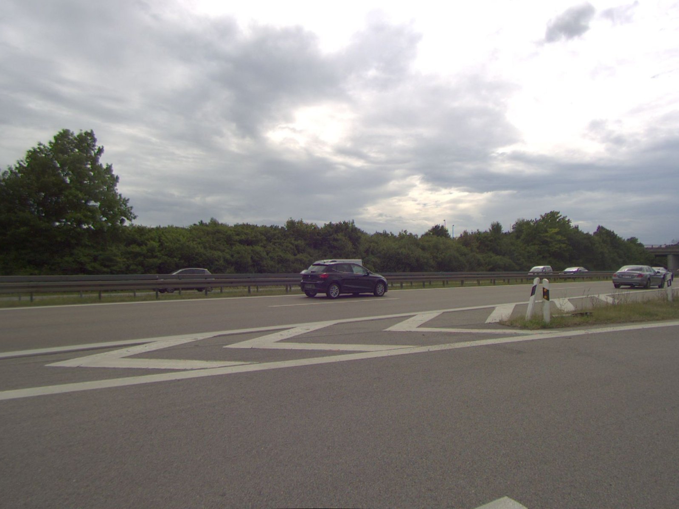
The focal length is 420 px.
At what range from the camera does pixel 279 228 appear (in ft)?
153

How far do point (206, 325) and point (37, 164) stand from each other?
2984 cm

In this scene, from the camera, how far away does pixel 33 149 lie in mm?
30838

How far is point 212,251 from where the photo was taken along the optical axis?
36081mm

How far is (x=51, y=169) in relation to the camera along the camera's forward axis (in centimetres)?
3110

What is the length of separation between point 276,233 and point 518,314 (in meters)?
37.1

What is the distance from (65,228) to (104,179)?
503cm

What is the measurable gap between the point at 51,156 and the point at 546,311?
36.2m

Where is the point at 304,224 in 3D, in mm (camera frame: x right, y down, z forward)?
(-4229, -3451, 50481)

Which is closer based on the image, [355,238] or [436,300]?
[436,300]

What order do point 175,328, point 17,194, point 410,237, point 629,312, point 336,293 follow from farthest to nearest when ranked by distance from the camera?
point 410,237 > point 17,194 > point 336,293 > point 629,312 > point 175,328

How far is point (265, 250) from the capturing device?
4161cm

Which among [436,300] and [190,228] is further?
[190,228]

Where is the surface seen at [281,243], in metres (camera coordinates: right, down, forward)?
(-6.08, -1.09, 43.26)

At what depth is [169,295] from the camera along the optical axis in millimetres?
15930

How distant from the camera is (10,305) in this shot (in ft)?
39.4

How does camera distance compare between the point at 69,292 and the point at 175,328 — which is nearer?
the point at 175,328

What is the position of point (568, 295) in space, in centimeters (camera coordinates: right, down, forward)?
(934, 162, 1743)

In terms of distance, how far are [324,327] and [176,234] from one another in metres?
30.7

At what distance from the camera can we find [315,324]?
9.13 m

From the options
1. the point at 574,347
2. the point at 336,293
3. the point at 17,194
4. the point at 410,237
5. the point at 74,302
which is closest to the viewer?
the point at 574,347

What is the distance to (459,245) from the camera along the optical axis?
65.0 m

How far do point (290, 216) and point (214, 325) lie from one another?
4100cm
